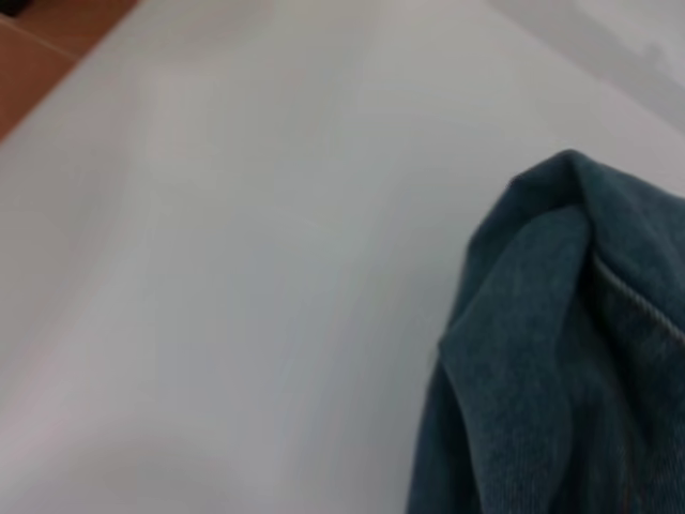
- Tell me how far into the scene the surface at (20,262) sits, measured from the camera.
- 205 millimeters
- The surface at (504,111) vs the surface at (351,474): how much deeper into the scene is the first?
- 125 millimeters
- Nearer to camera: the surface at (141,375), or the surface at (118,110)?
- The surface at (141,375)
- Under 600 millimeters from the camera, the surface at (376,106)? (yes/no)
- Yes
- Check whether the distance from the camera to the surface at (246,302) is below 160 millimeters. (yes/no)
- No
